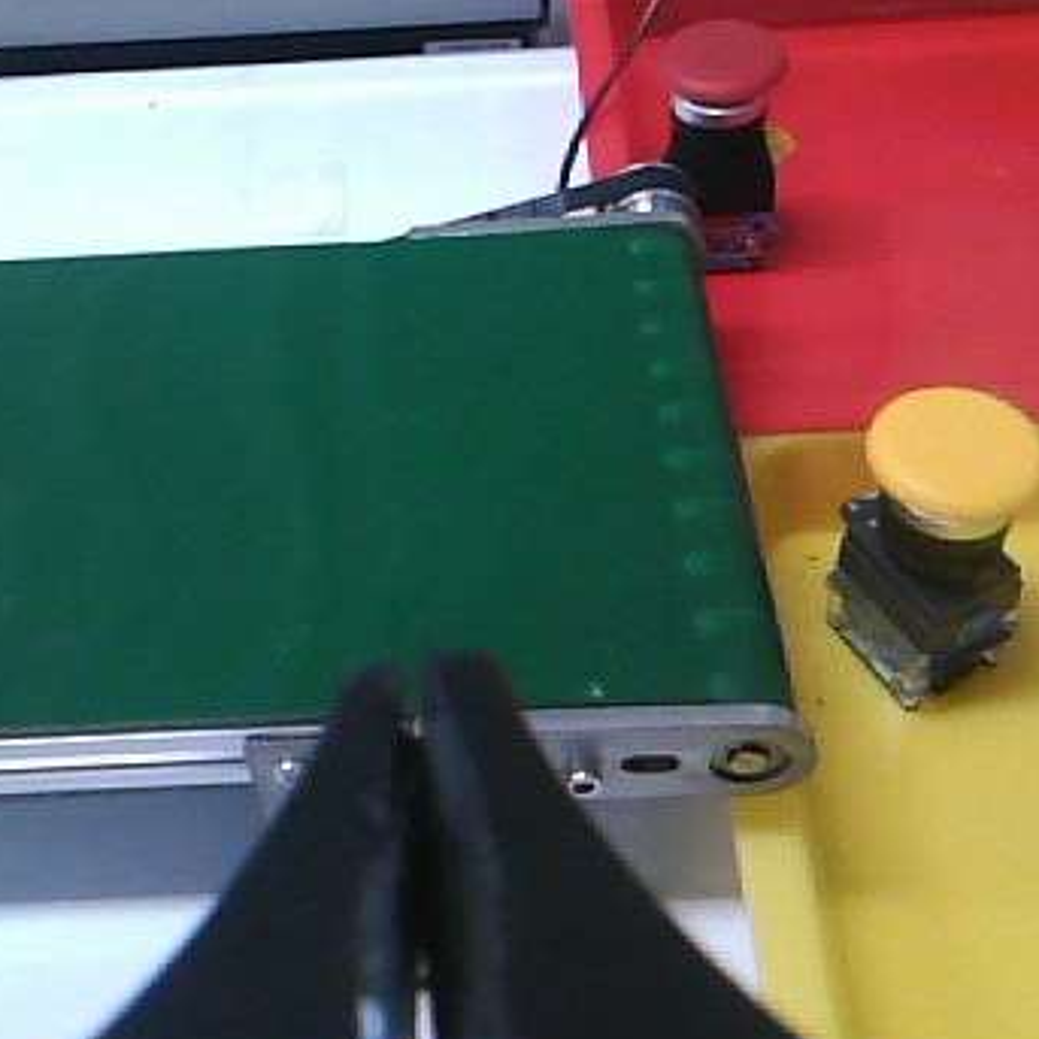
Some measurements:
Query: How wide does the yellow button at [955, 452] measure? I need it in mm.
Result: About 35 mm
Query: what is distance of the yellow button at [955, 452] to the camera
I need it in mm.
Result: About 327 mm
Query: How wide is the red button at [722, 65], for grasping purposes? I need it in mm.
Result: About 35 mm
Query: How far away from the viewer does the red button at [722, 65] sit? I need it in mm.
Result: About 438 mm
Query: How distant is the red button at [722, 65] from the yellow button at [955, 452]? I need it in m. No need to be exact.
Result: About 0.16 m
